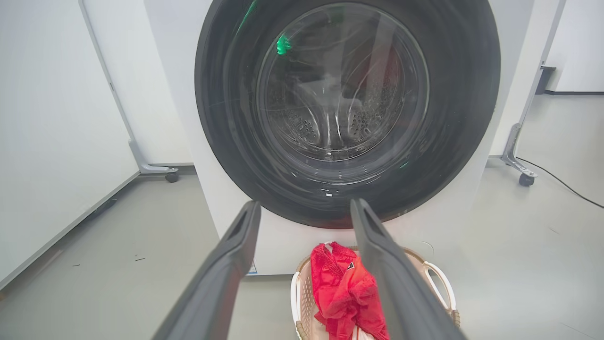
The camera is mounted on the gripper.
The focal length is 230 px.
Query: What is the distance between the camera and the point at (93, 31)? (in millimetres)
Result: 780 mm
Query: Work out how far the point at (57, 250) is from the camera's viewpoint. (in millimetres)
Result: 676 mm
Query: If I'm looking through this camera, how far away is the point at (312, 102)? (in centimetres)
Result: 42.8 cm
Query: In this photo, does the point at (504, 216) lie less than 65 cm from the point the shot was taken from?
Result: nope
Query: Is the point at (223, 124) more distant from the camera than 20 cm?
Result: yep
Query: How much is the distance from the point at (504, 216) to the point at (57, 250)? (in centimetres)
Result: 152.6 cm
